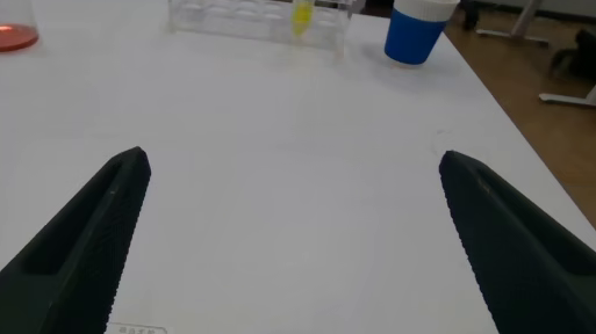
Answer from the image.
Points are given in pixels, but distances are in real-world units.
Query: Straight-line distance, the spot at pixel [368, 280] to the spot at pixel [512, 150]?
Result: 25.6 centimetres
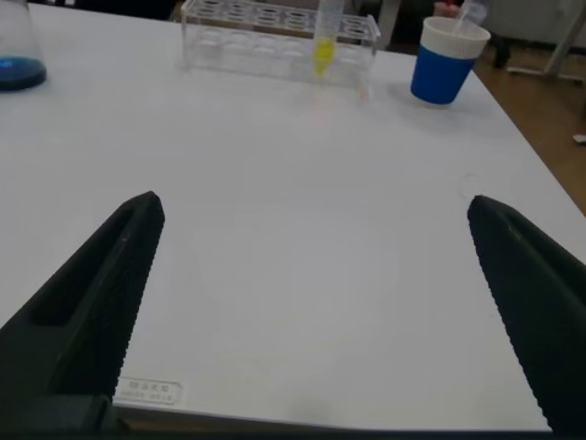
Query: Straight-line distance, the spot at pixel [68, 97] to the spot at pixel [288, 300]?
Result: 34.1 centimetres
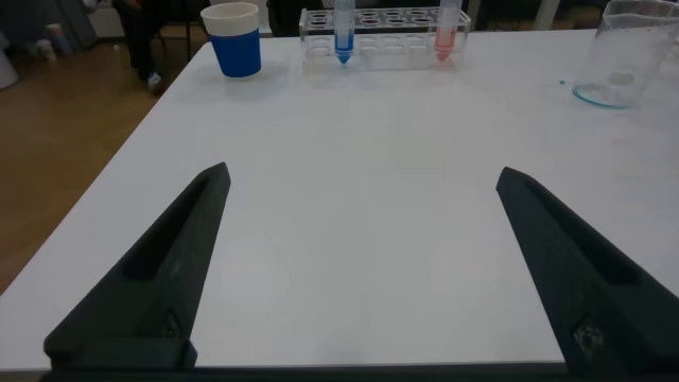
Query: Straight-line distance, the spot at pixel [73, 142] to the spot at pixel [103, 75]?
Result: 82.4 centimetres
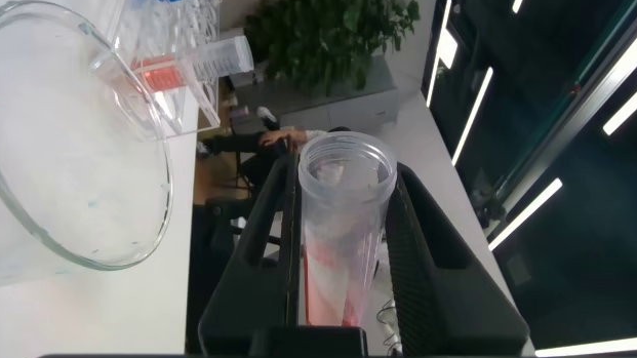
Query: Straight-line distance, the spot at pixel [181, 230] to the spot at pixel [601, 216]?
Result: 438.5 centimetres
